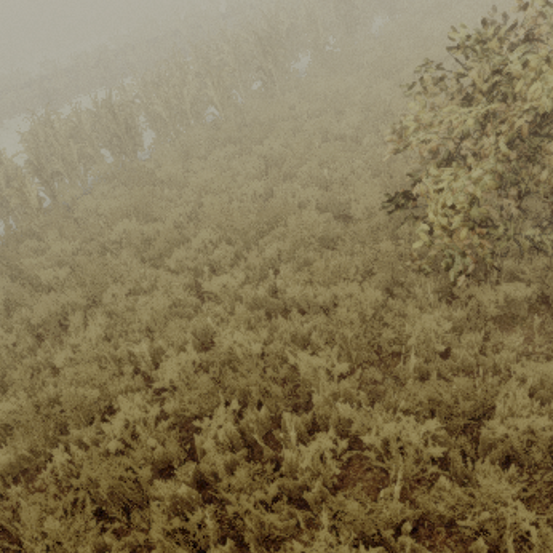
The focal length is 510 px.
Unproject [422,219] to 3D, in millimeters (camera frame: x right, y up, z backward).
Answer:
(1668, 634, -6573)

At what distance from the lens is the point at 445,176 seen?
5.41 m

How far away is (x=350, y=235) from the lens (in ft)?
25.3

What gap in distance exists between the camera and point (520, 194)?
589 centimetres

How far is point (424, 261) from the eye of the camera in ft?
19.9

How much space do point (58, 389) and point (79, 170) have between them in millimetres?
8528

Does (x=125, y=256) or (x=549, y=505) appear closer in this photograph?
(x=549, y=505)

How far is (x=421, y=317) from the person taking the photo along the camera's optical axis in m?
5.53

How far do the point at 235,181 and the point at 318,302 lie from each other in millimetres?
4955

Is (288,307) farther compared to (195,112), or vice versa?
(195,112)

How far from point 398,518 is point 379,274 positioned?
3026 millimetres

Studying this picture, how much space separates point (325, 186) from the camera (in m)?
9.45

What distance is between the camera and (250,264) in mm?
7162

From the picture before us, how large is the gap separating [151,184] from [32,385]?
19.4 feet

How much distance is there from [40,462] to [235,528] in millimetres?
2507

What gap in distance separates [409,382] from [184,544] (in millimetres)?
2564

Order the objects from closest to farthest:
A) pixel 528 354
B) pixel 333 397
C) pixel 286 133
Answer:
1. pixel 333 397
2. pixel 528 354
3. pixel 286 133

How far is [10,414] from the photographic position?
5.45 m

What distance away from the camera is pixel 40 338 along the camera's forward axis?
7565 millimetres

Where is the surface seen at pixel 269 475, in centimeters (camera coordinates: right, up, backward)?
(-8, -185, -463)

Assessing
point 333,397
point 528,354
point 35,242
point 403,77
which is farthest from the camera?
point 403,77

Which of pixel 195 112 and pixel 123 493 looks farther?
pixel 195 112
